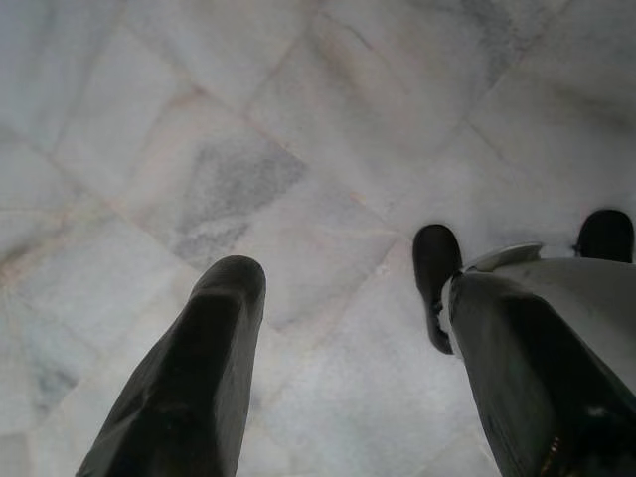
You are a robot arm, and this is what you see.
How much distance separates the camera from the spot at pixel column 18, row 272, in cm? 72.9 cm.
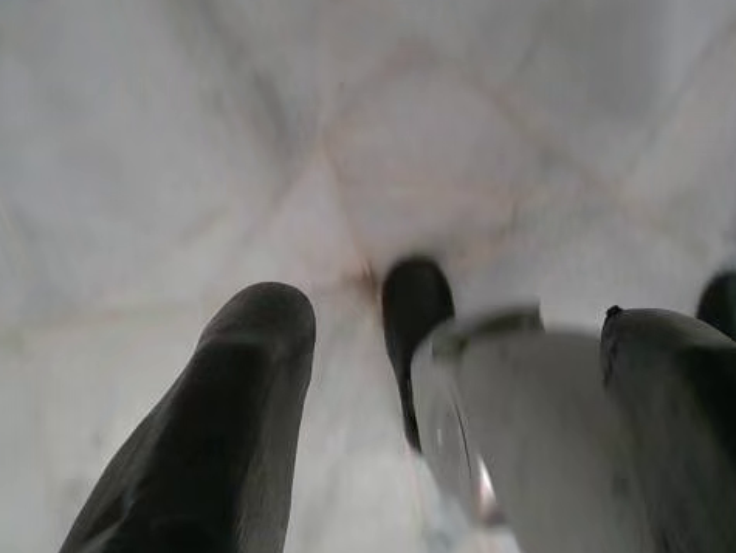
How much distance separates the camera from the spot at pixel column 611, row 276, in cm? 62.5 cm.
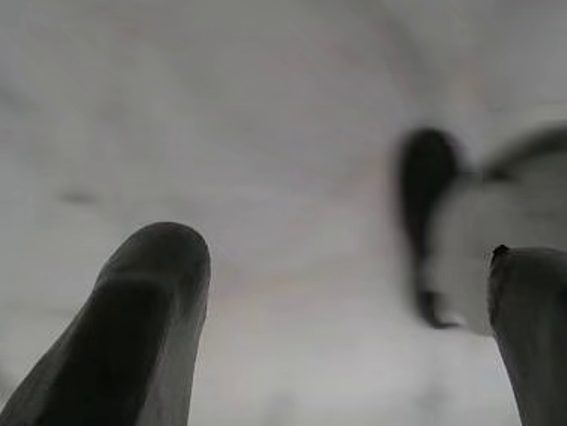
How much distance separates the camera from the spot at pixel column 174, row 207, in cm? 63.8 cm.
